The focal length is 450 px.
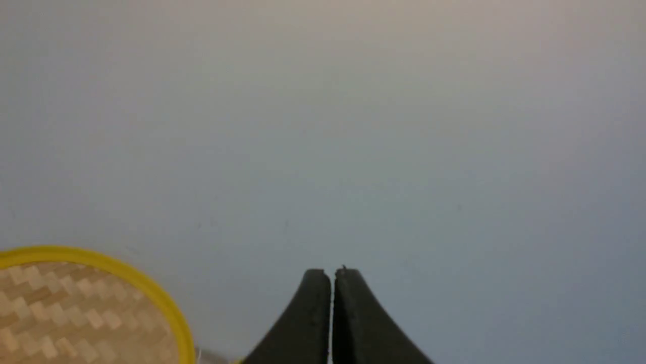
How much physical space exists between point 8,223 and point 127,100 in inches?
8.73

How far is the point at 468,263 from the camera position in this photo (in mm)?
670

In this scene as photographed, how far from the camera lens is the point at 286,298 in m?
0.666

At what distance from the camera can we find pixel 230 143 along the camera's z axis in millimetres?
584

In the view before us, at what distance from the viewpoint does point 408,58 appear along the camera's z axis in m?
0.562

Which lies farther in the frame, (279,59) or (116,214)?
(116,214)

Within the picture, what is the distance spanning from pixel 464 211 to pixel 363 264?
6.34 inches

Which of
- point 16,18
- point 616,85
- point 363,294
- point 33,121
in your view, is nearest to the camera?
point 363,294

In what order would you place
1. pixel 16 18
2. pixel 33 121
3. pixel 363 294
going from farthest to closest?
pixel 33 121 > pixel 16 18 > pixel 363 294

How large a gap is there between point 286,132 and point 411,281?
0.941ft

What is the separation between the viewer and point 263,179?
23.83 inches

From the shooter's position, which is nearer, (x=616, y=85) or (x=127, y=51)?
(x=127, y=51)

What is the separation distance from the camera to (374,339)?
81 mm

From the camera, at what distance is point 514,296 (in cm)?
69.3

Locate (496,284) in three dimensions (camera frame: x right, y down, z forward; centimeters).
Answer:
(25.7, 14.5, 68.4)

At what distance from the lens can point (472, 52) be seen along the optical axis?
1.834ft

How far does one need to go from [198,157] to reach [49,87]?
18.3 cm

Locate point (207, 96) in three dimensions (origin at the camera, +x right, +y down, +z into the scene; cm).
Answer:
(-14.4, -11.1, 56.0)

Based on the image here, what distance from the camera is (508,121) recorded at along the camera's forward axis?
60.0 cm

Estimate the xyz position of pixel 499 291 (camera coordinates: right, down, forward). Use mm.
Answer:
(263, 156, 689)

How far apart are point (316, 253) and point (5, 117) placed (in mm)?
417

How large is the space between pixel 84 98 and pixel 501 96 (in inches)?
20.14
